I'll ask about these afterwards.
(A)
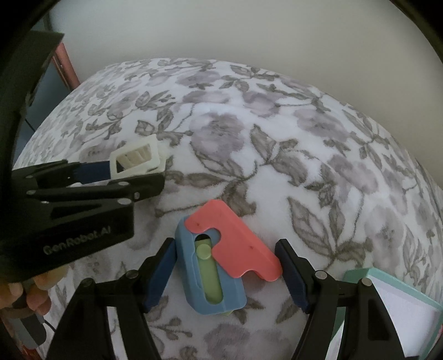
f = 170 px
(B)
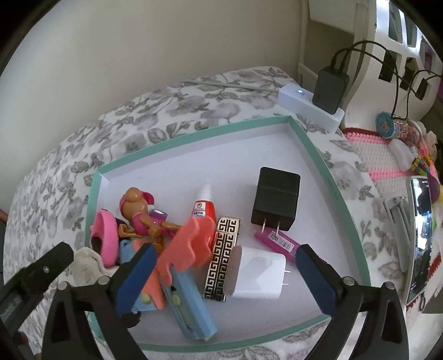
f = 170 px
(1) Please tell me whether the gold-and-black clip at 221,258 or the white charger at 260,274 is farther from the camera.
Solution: The gold-and-black clip.
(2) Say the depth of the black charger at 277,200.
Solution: 5.6 inches.
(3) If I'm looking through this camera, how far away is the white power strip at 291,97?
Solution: 9.1 inches.
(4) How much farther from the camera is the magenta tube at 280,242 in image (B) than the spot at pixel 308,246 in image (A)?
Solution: 1.2 inches.
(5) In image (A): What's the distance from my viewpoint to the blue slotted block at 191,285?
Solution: 3.7 inches.
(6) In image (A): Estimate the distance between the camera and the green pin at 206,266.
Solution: 3.9 inches.
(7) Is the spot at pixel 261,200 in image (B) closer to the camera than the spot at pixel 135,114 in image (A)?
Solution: Yes.
